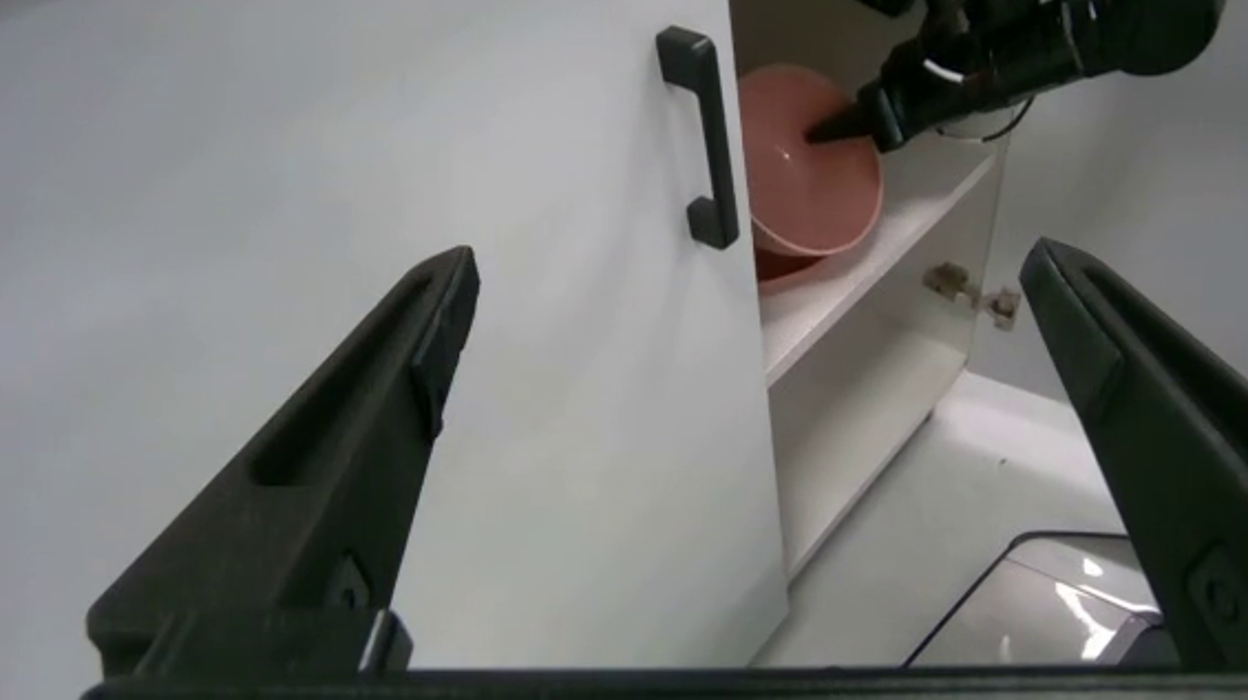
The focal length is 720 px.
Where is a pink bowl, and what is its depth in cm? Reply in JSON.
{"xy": [811, 182], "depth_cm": 56.8}
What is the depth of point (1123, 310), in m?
0.112
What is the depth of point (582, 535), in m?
0.365
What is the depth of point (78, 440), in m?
0.181
